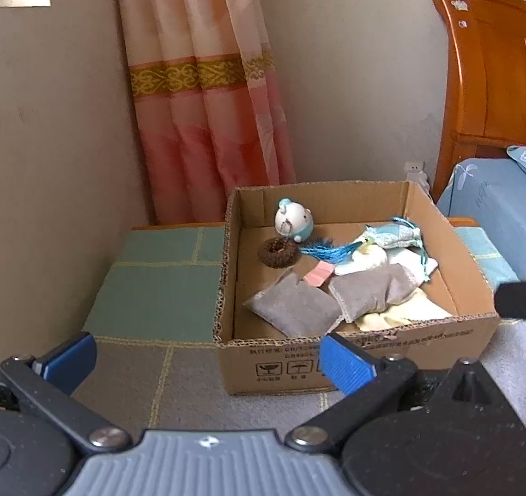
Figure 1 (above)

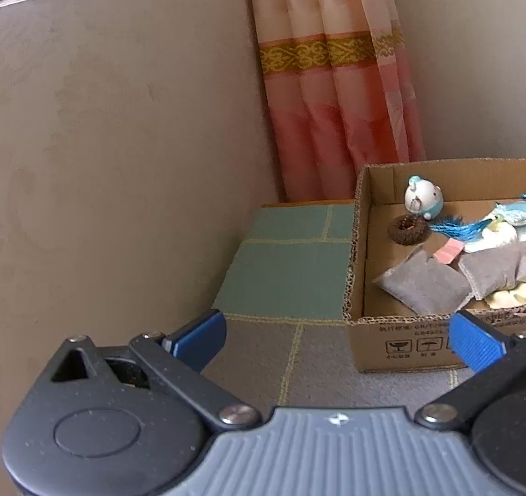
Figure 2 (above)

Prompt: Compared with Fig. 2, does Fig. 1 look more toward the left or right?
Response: right

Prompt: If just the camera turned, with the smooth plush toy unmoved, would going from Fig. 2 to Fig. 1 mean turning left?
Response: no

